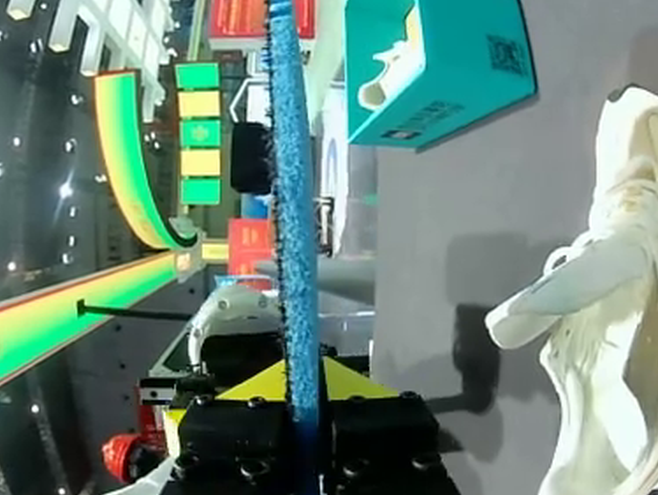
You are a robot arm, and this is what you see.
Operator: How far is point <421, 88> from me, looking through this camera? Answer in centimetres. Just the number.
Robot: 36.3
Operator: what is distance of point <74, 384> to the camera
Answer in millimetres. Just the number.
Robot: 5957
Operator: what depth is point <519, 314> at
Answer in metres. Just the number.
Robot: 0.159
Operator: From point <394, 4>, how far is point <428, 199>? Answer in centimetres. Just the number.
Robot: 38.6
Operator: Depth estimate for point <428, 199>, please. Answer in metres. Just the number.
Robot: 0.646
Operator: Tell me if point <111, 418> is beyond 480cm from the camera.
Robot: Yes
